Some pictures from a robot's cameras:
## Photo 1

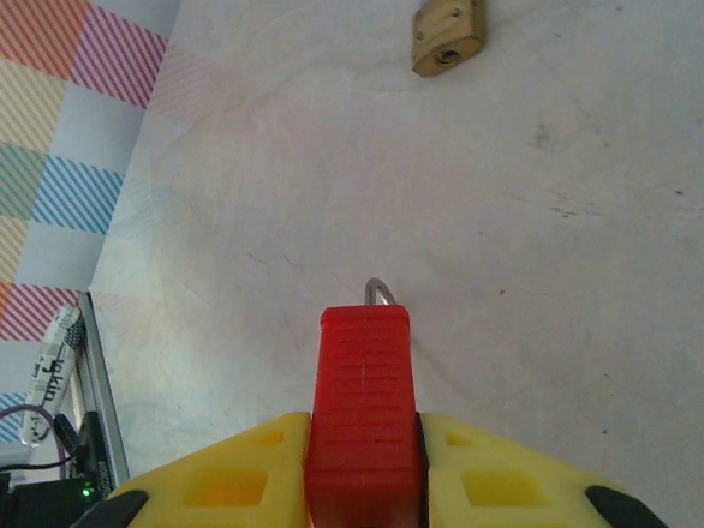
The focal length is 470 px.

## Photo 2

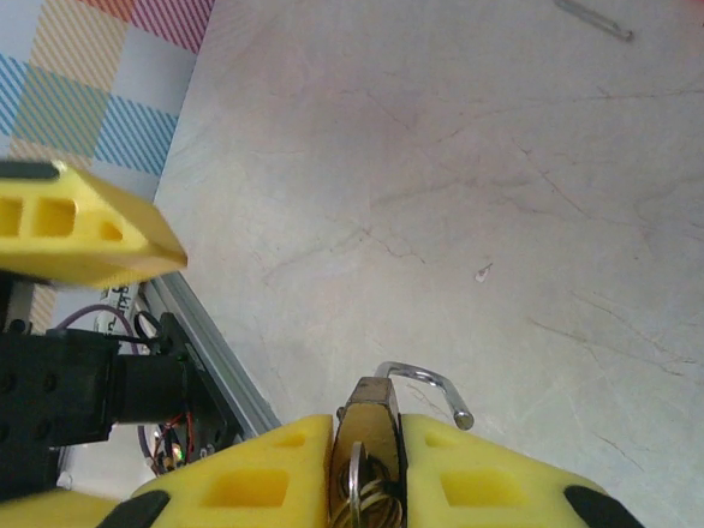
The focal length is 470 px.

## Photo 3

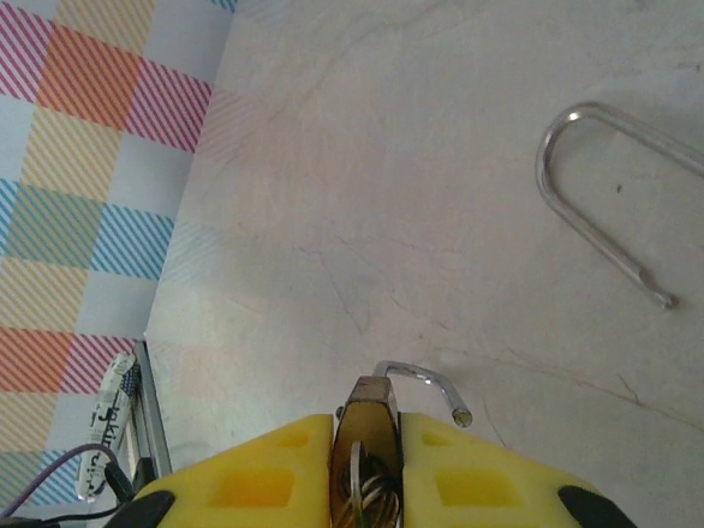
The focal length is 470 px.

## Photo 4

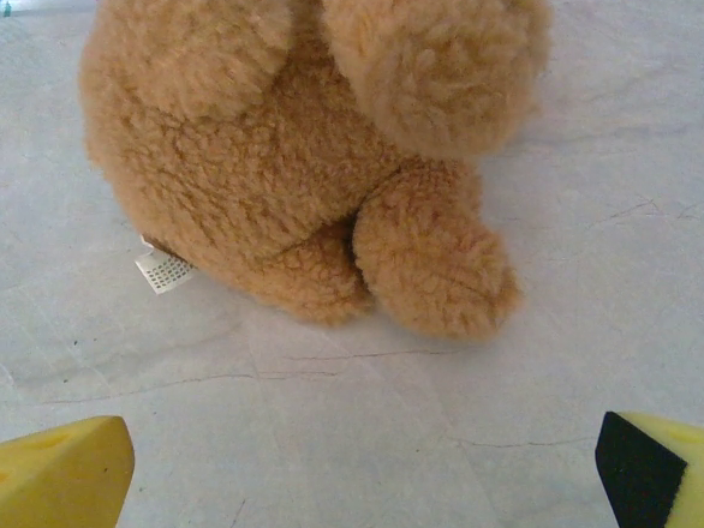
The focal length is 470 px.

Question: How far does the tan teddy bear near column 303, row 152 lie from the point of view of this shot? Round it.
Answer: Depth: 14 centimetres.

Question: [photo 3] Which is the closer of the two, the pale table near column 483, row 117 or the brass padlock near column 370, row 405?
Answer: The brass padlock is closer.

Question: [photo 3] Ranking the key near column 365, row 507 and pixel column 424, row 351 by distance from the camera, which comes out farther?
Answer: Pixel column 424, row 351 lies farther out.

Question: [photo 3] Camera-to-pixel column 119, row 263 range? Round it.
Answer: 59 centimetres from the camera.

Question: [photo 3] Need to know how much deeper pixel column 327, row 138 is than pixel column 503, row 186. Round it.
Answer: Approximately 11 centimetres.

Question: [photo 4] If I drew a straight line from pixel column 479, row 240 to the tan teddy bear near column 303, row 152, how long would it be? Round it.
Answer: 6 centimetres or so.

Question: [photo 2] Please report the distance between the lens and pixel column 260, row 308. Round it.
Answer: The camera is 38 centimetres from pixel column 260, row 308.

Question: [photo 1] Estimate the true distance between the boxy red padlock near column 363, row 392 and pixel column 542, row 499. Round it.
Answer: 4 centimetres or so.

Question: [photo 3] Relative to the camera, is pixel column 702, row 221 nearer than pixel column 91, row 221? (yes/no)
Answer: Yes.

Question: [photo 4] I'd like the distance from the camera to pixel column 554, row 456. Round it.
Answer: Approximately 15 centimetres.

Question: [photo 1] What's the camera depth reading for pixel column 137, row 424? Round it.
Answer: It's about 39 centimetres away.

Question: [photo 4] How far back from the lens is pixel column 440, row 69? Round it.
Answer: Looks like 10 centimetres.

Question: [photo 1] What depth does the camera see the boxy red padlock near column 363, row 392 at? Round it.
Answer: 9 centimetres or so.

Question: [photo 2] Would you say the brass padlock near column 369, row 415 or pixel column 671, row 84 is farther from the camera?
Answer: Pixel column 671, row 84 is further away.

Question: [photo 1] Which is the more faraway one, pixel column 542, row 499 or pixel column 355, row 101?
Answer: I think pixel column 355, row 101.

